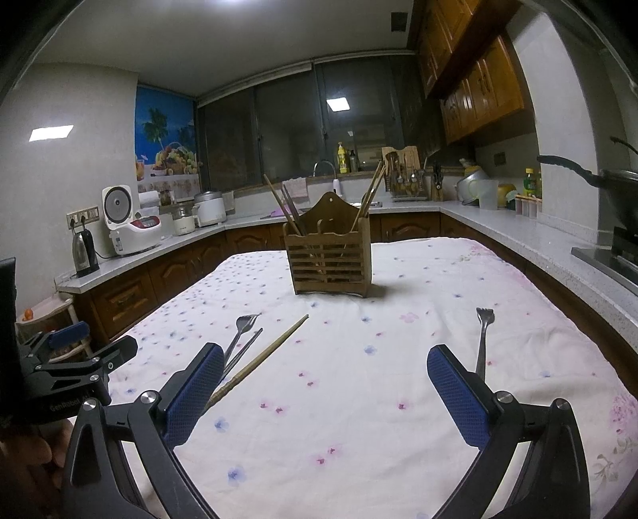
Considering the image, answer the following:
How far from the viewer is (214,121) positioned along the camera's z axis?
2.06 m

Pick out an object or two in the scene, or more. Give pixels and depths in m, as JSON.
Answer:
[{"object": "holder", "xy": [330, 258], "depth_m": 0.428}]

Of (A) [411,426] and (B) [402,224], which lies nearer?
(A) [411,426]

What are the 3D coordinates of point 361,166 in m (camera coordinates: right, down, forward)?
(0.311, -0.900, 1.915)

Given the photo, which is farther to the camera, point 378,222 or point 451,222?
point 378,222

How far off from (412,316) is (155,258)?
1.22 m

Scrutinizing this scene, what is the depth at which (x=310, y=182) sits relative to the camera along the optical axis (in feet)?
6.35

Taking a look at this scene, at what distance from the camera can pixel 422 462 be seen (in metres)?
0.13

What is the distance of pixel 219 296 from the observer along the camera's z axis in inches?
19.60

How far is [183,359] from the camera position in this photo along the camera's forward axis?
292mm

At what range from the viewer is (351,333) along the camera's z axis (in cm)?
32.6

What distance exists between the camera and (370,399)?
21.1 cm

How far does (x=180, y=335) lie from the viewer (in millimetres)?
353

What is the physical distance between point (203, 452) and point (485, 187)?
1.43 metres

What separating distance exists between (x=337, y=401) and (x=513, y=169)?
5.464ft

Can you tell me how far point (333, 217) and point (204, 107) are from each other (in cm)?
266.1

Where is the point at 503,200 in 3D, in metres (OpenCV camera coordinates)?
(0.989, -0.405, 1.045)

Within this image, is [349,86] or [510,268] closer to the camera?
[510,268]
